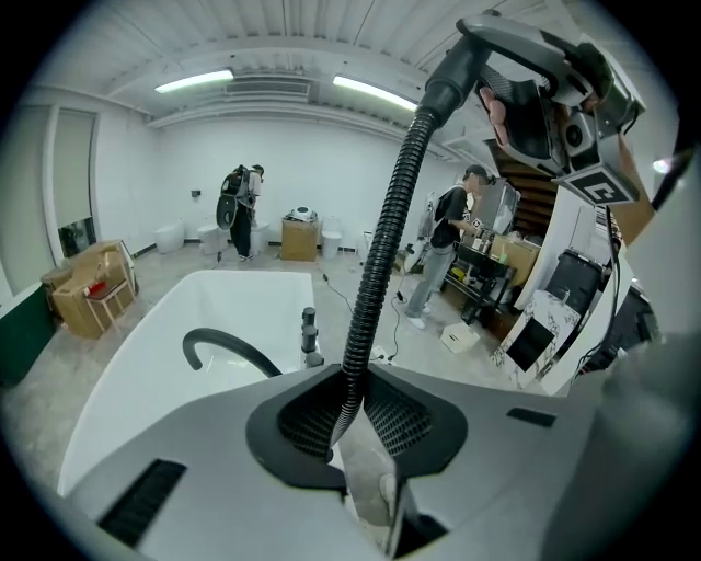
Prompt: Is the spot at pixel (343, 141) or is the spot at pixel (495, 375) the farther one from the camera?
Response: Farther: the spot at pixel (343, 141)

Prompt: how far away is the spot at pixel (404, 359) from the camera in this shot
No need to be exact.
Response: 1.3 m.

Prompt: Quick one: the spot at pixel (218, 161) or the spot at pixel (245, 313), which is farther out from the camera?
Response: The spot at pixel (218, 161) is more distant.

Prompt: What is the depth value of the spot at pixel (241, 153)? No need to be exact.
Response: Looks like 2.3 m.

Prompt: So how far away from us is the spot at pixel (377, 144) in this picture? No need to be exact.
Response: Maybe 2.8 m.

Prompt: What's the straight distance from the spot at pixel (218, 161) over to the spot at pixel (245, 313)? No need to be exact.
Response: About 3.5 m apart.

